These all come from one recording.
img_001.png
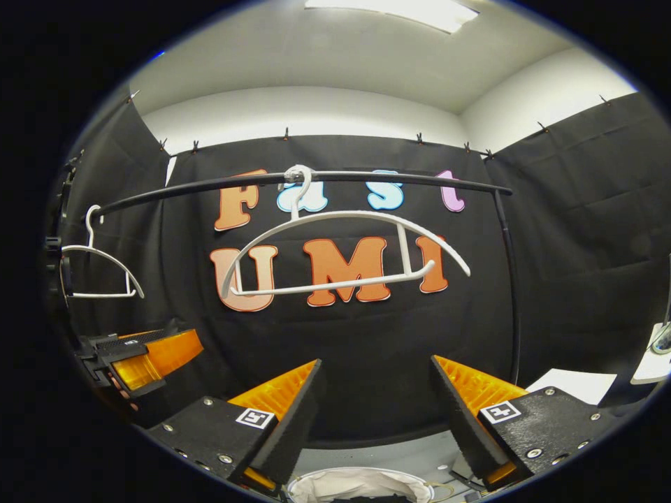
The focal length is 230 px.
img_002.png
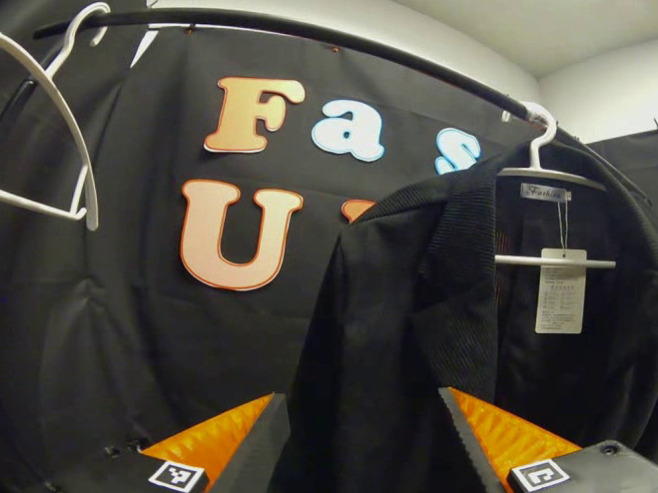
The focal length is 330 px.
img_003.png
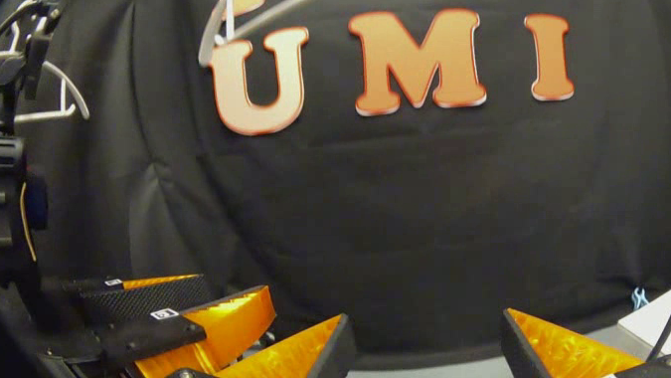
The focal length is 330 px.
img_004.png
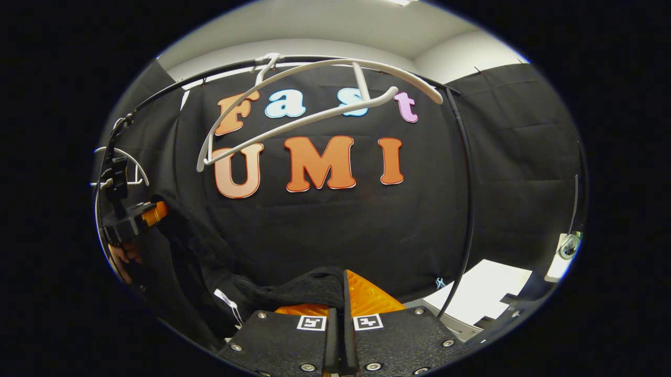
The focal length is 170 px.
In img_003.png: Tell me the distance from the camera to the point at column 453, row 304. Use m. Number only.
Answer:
0.941
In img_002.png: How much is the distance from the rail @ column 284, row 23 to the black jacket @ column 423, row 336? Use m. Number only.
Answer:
0.324
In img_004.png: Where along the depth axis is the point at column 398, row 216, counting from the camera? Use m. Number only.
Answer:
0.920
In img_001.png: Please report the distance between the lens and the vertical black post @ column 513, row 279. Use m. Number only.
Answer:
0.347
